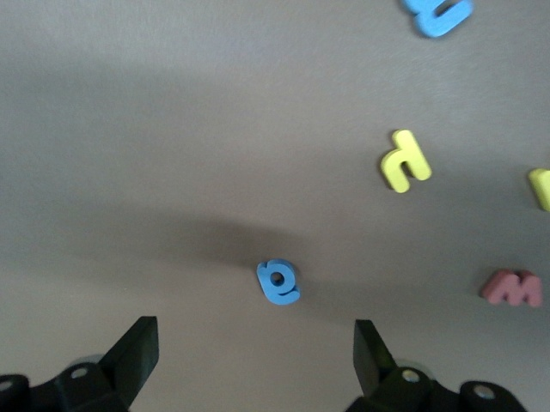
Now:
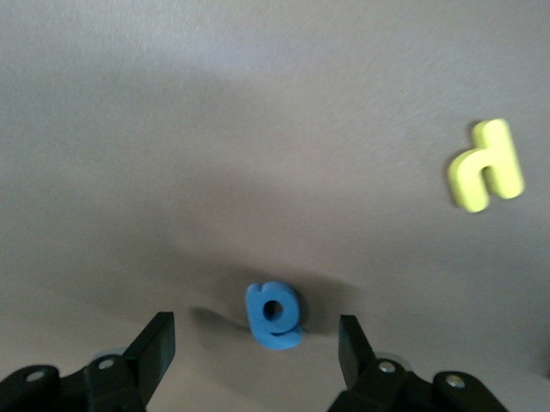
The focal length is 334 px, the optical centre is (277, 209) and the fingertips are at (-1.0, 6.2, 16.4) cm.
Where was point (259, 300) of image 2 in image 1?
[266, 273]
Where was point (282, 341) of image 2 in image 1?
[286, 298]
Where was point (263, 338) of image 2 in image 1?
[272, 297]
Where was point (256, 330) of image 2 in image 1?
[267, 293]
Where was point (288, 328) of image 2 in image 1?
[289, 289]
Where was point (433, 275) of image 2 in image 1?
[381, 238]
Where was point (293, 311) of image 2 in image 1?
[291, 277]
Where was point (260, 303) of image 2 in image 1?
[267, 275]
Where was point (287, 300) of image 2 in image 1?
[286, 271]
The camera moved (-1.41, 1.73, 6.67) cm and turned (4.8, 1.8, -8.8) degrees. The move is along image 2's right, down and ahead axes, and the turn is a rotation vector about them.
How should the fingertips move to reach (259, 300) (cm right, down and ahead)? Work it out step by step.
Match in image 1: (266, 273)
Lens distortion: small
Without the rotation = (266, 273) rotated by (-4.8, -1.8, 8.8) degrees = (243, 299)
Disparity in x = 243 - 259 = -16 px
Pixels from centre = 243 - 277 = -34 px
Depth = (focal length * move right - pixels from centre * move ahead) / disparity = (334 * (-1.41) - (-34) * 6.67) / (-16) = (-470.94 - (-226.78)) / (-16) = -244.16 / (-16) = 15.3 cm
Right of the camera = (x - centre x) * depth / focal length = (259 - 277) * 15.3 / 334 = -0.8 cm
Down from the camera = (y - centre y) * depth / focal length = (300 - 209) * 15.3 / 334 = 4.2 cm
Offset = (right, down, depth) - fingertips = (-0.8, 4.2, 15.3) - (-1.0, 6.2, 16.4) = (0.2, -2.0, -1.1) cm
Between the fingers? no
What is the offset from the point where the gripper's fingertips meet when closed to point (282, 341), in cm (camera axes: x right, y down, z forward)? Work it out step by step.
Match in image 1: (286, 298)
Lens distortion: small
Without the rotation = (286, 298) rotated by (-4.8, -1.8, 8.8) degrees = (259, 328)
Disparity in x = 259 - 282 = -23 px
Pixels from centre = 259 - 277 = -18 px
Depth = (focal length * move right - pixels from centre * move ahead) / disparity = (334 * (-1.41) - (-18) * 6.67) / (-23) = (-470.94 - (-120.06)) / (-23) = -350.88 / (-23) = 15.3 cm
Right of the camera = (x - centre x) * depth / focal length = (282 - 277) * 15.3 / 334 = 0.2 cm
Down from the camera = (y - centre y) * depth / focal length = (341 - 209) * 15.3 / 334 = 6.0 cm
Offset = (right, down, depth) - fingertips = (0.2, 6.0, 15.3) - (-1.0, 6.2, 16.4) = (1.2, -0.2, -1.1) cm
Between the fingers? yes
